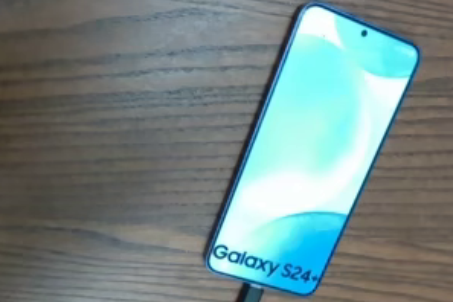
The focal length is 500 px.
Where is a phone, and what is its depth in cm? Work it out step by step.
Position in the image: (314, 148)
Opposite edges: (253, 283), (364, 23)
Size in the image = √((364 - 253)² + (283 - 23)²) = 283 px
Real size ≈ 16.2 cm
Distance = focal length · real size / size in the image = 500 · 16.2 / 283 = 28.6 cm
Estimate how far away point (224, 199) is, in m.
0.296
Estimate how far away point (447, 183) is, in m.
0.315
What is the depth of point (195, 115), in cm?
27.8
